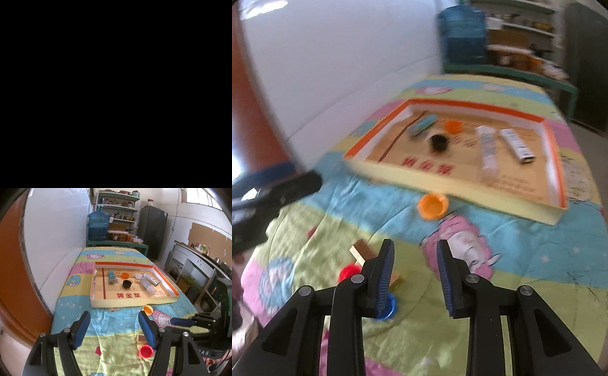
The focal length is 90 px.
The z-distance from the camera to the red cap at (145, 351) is 14.5cm.
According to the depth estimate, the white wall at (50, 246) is 17.5cm from the camera.
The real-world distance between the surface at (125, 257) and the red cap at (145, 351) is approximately 53.1cm.
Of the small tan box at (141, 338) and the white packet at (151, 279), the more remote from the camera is the white packet.
